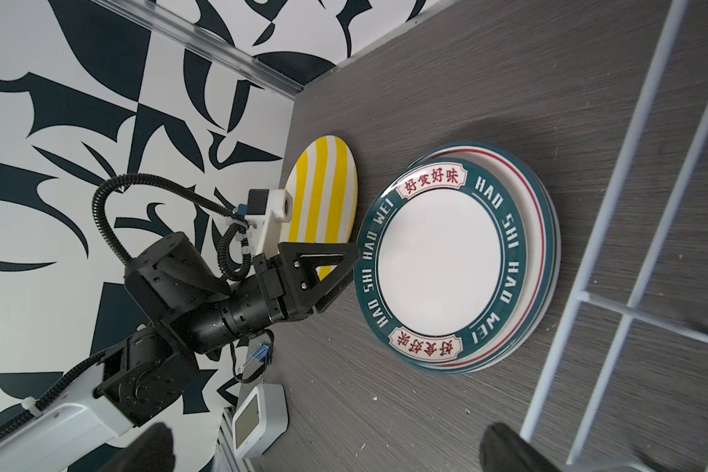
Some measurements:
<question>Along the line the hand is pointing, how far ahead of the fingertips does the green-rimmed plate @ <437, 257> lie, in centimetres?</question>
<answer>21.6 cm or so.</answer>
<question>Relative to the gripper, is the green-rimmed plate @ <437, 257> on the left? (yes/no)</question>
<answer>no</answer>
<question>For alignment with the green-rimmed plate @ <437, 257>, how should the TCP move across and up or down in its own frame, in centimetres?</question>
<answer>You'd move 9.4 cm to the right and 5.4 cm down.</answer>
